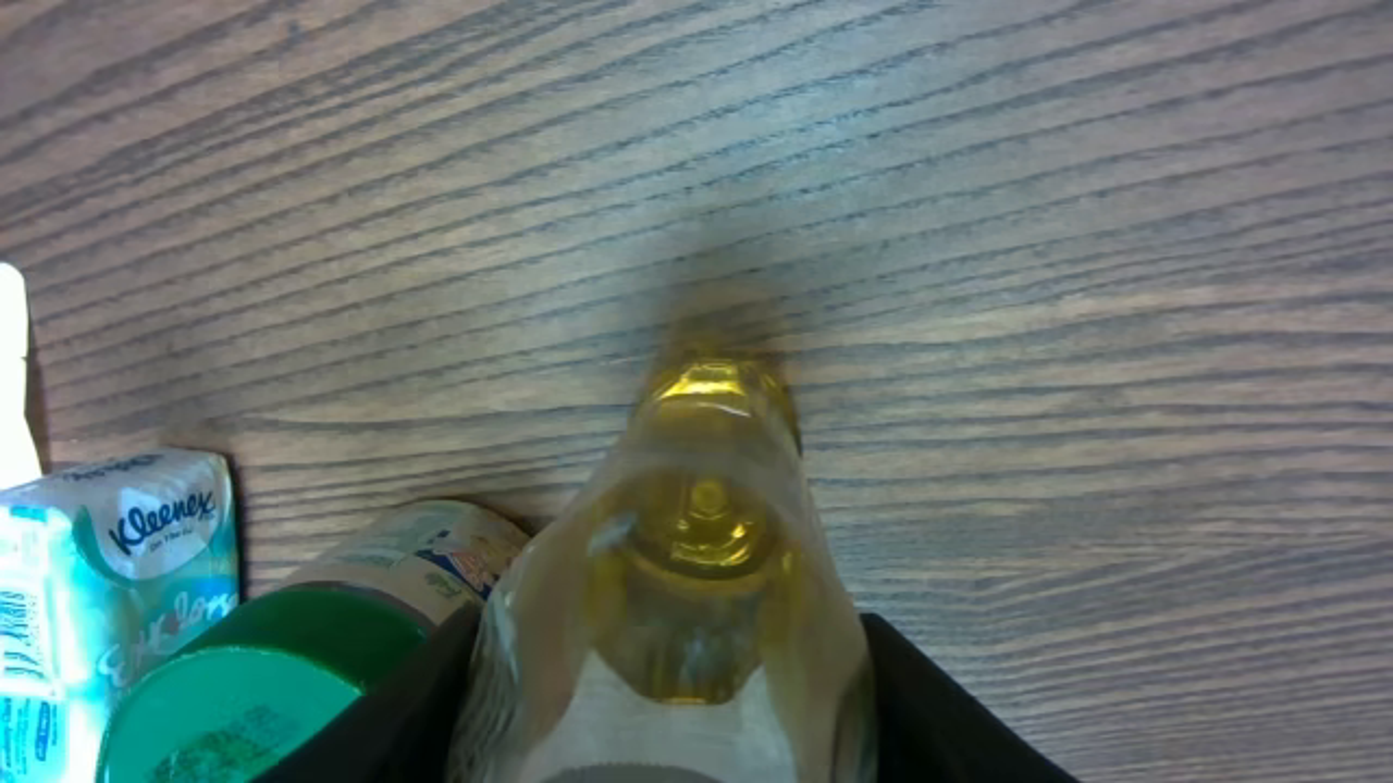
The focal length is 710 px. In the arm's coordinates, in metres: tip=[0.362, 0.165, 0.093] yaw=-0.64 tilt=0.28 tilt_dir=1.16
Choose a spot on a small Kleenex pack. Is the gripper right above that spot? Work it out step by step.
Small Kleenex pack: pixel (120, 542)
Going straight down, the gripper lands at: (715, 458)
Gap right in the image ≈ -0.141 m
Gap up in the image ≈ -0.014 m
Image right, in the arm's axes = (cos(yaw), sin(yaw)) = (cos(-0.64), sin(-0.64)) = (0.802, -0.597)
Image up, in the arm's axes = (-sin(yaw), cos(yaw)) = (0.597, 0.802)
Move = gap right × image right + gap up × image up = -0.141 × (0.802, -0.597) + (-0.014) × (0.597, 0.802) = (-0.121, 0.073) m
New position = tip + move = (0.362, 0.165) + (-0.121, 0.073) = (0.241, 0.238) m
Distance to move = √((-0.121)² + 0.073²) = 0.141 m
Lined up (within 0.02 m)? 0.141 ≥ 0.02, so no
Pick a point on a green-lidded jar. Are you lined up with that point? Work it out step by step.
Green-lidded jar: pixel (240, 675)
Going straight down, the gripper lands at: (715, 458)
Gap right in the image ≈ -0.079 m
Gap up in the image ≈ -0.019 m
Image right, in the arm's axes = (cos(yaw), sin(yaw)) = (cos(-0.64), sin(-0.64)) = (0.802, -0.597)
Image up, in the arm's axes = (-sin(yaw), cos(yaw)) = (0.597, 0.802)
Move = gap right × image right + gap up × image up = -0.079 × (0.802, -0.597) + (-0.019) × (0.597, 0.802) = (-0.075, 0.032) m
New position = tip + move = (0.362, 0.165) + (-0.075, 0.032) = (0.287, 0.197) m
Distance to move = √((-0.075)² + 0.032²) = 0.082 m
Lined up (within 0.02 m)? 0.082 ≥ 0.02, so no
